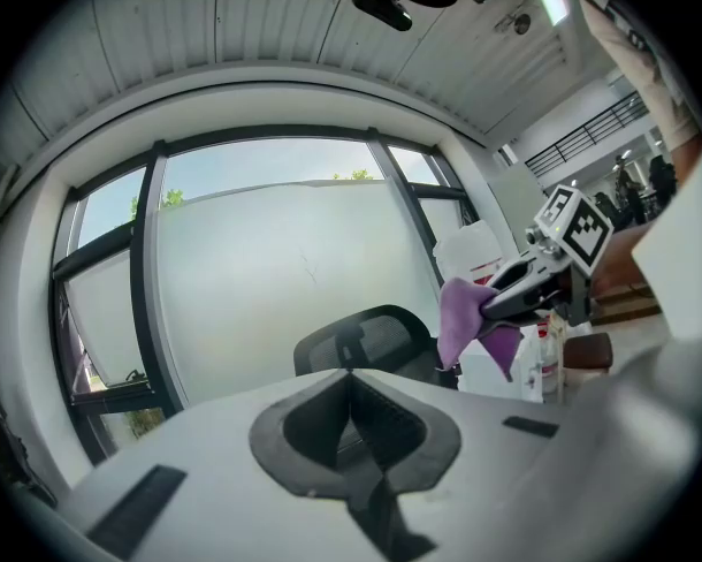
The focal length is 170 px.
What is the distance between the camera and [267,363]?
72.9 cm

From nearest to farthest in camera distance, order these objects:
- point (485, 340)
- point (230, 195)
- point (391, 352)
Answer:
point (485, 340)
point (391, 352)
point (230, 195)

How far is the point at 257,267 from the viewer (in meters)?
0.806

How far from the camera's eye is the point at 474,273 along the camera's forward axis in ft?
1.875

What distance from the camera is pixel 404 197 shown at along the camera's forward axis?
1232 millimetres

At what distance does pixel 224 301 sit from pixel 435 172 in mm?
2372

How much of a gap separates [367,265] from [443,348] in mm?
845

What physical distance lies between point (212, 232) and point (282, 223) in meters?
0.388

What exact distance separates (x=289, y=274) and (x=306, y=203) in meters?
0.468

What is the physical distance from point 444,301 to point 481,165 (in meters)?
2.381

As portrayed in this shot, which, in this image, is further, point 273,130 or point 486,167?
point 486,167

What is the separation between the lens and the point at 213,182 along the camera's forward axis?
0.800m

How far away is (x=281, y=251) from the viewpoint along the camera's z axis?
869 mm

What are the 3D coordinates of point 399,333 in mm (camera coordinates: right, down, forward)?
(126, 134, 427)

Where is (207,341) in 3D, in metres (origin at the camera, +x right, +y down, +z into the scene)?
(-0.666, 0.286, 0.643)

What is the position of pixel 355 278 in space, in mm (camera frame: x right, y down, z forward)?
(23, -17, 994)

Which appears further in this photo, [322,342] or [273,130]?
[273,130]

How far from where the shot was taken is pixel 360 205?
44.86 inches

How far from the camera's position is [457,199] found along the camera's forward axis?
162.5 centimetres

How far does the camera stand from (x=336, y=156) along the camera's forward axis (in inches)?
46.91

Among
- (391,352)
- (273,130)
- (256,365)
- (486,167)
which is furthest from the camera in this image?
(486,167)

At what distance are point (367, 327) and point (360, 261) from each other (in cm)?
66.4

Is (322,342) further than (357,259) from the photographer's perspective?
No
